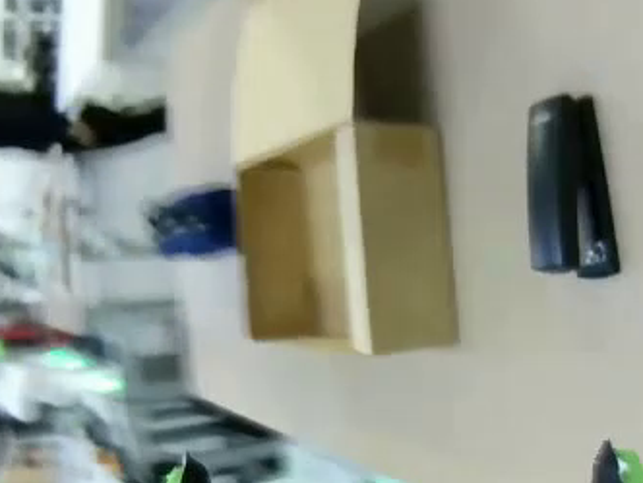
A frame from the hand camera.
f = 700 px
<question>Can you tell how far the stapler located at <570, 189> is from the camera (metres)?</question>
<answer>0.417 meters.</answer>
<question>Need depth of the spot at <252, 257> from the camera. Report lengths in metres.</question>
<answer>0.739 meters.</answer>
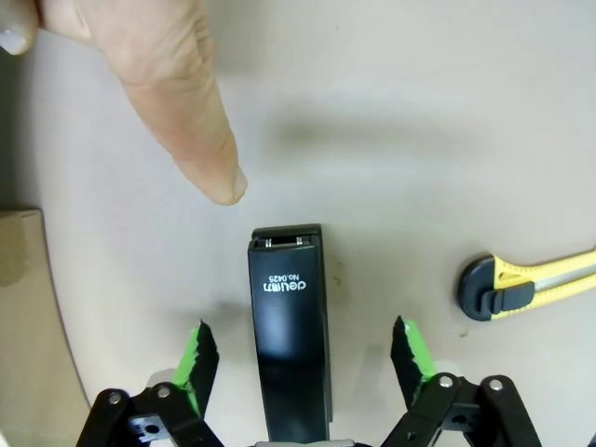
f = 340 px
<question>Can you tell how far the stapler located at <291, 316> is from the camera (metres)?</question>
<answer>0.130 meters.</answer>
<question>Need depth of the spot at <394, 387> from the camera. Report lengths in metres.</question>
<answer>0.179 meters.</answer>
